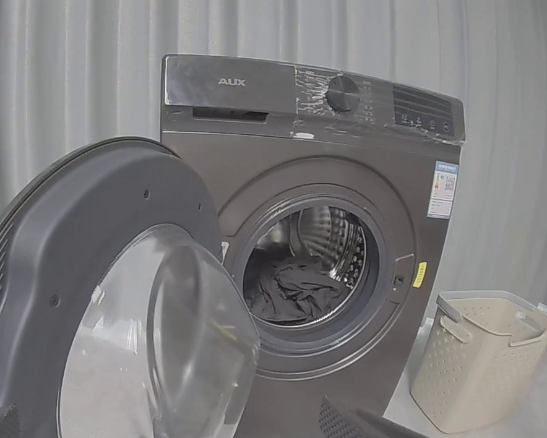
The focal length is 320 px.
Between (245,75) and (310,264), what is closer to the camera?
(245,75)

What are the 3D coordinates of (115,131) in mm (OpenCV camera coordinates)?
(-494, -297, 937)

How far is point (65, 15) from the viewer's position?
787 mm

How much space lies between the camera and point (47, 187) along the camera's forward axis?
0.177 meters

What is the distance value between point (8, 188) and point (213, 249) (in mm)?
888

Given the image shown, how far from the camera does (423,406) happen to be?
0.915 meters

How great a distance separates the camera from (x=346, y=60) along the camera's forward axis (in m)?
1.097

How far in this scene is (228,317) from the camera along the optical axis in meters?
0.352

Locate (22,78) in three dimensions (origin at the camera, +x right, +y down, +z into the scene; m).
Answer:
(-0.735, -0.471, 0.749)

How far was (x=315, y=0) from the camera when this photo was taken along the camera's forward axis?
1014 millimetres

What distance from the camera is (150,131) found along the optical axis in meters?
0.928

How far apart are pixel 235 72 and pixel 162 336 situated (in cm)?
41.2

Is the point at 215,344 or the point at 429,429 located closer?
the point at 215,344

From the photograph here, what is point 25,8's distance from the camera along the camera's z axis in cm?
69.5

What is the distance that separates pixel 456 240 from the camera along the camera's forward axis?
4.766 ft

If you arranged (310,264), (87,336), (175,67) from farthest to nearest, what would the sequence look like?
(310,264) > (175,67) > (87,336)

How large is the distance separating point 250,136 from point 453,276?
1.381 meters

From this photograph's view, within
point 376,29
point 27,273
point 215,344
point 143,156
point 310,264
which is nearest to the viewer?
point 27,273

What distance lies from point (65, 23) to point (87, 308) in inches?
41.31

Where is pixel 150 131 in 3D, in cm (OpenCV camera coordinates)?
(-36.7, -27.9, 92.8)

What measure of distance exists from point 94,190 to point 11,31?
104.0 centimetres

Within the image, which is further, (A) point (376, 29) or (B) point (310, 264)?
(A) point (376, 29)

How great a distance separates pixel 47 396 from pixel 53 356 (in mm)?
31
